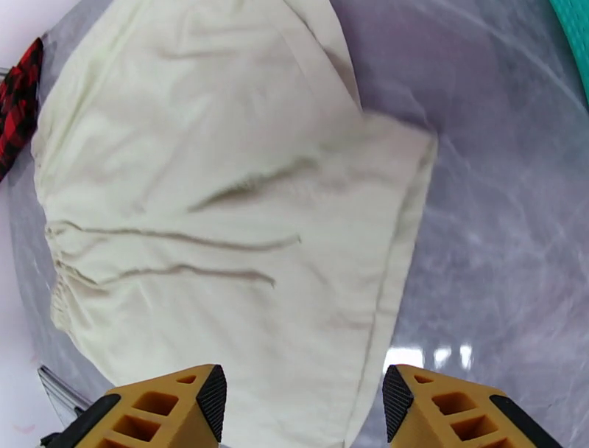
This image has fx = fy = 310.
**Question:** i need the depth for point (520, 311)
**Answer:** Its depth is about 0.179 m.

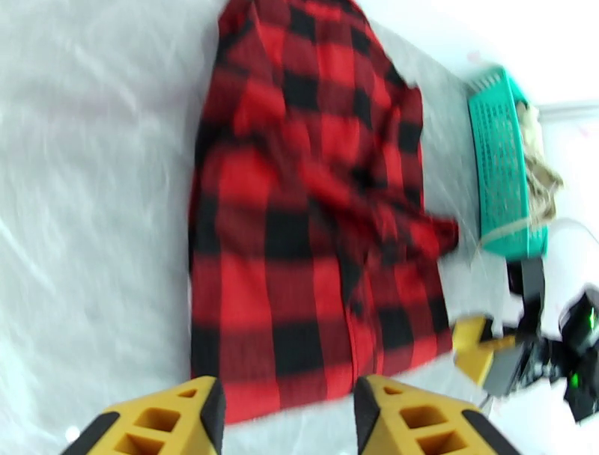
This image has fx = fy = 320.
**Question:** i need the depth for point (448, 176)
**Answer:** Its depth is about 0.410 m.

